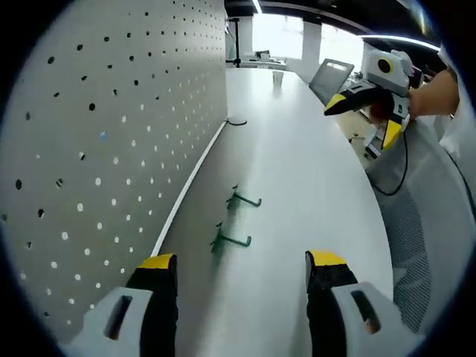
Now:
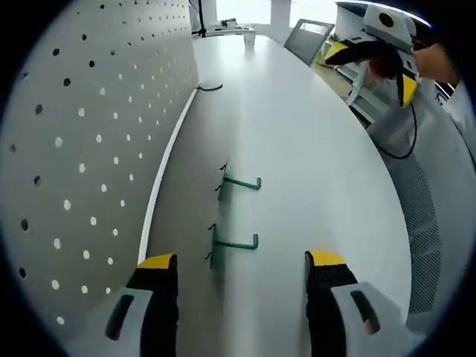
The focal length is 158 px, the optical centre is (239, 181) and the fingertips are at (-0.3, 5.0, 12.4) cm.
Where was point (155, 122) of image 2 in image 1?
[180, 141]
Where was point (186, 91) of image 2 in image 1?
[215, 123]
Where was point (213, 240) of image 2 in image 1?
[218, 234]
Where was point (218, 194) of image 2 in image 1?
[227, 204]
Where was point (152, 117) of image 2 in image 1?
[178, 137]
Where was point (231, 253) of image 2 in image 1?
[229, 246]
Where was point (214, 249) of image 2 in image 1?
[217, 240]
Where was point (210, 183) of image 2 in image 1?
[223, 196]
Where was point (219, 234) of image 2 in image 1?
[222, 231]
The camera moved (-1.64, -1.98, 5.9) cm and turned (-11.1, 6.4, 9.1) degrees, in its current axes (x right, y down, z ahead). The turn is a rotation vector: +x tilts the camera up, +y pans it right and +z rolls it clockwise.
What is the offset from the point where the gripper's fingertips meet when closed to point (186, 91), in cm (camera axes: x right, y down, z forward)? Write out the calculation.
Same point in image 1: (215, 123)
Lens distortion: too large to triangulate
Depth by eye ≈ 24.0 cm
Right of the camera ≈ -9.7 cm
Down from the camera ≈ -16.5 cm
Offset = (right, down, depth) - fingertips = (-9.7, -16.5, 24.0) - (-0.3, 5.0, 12.4) = (-9.4, -21.5, 11.6) cm
Would the fingertips close on that exact spot? no
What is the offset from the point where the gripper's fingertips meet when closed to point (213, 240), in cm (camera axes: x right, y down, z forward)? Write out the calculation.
Same point in image 1: (218, 234)
Lens distortion: small
Without the rotation = (218, 234) rotated by (11.1, -6.4, -9.1) degrees = (207, 206)
Parallax in y = 206 - 240 = -34 px
Pixels from centre = 206 - 181 = 25 px
Depth = (focal length * move down - pixels from centre * move ahead) / parallax = (158 * (-1.98) - 25 * 5.9) / (-34) = (-312.84 - 147.5) / (-34) = -460.34 / (-34) = 13.5 cm
Right of the camera ≈ -2.4 cm
Down from the camera ≈ 5.4 cm
Offset = (right, down, depth) - fingertips = (-2.4, 5.4, 13.5) - (-0.3, 5.0, 12.4) = (-2.1, 0.4, 1.1) cm
Would the fingertips close on that exact spot? maybe
